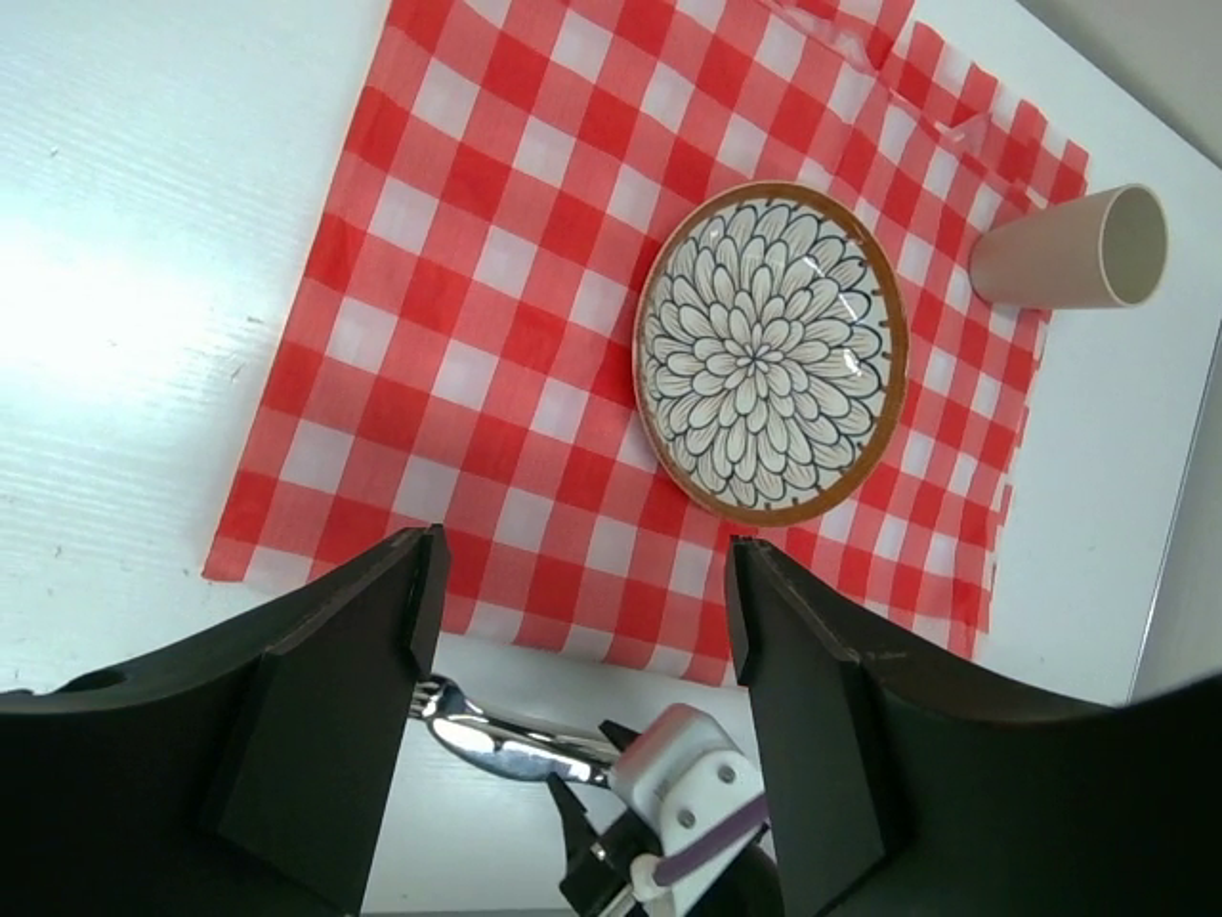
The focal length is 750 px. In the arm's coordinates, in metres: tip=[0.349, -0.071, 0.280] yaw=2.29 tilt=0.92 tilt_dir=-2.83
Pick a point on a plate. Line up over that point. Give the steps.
Plate: pixel (770, 354)
Going straight down, the gripper lands at: (366, 467)
Offset right in the image ≈ 0.246 m
Offset up in the image ≈ 0.067 m
Image right, in the arm's axes = (cos(yaw), sin(yaw)) = (cos(2.29), sin(2.29)) = (-0.659, 0.752)
Image up, in the arm's axes = (-sin(yaw), cos(yaw)) = (-0.752, -0.659)
Move = offset right · image right + offset up · image up = 0.246 · (-0.659, 0.752) + 0.067 · (-0.752, -0.659) = (-0.212, 0.141) m
Goal = tip + move = (0.349, -0.071) + (-0.212, 0.141) = (0.137, 0.070) m
Length of the move = √((-0.212)² + 0.141²) = 0.255 m
Lined up to begin with (within 0.02 m)? 0.255 ≥ 0.02, so no
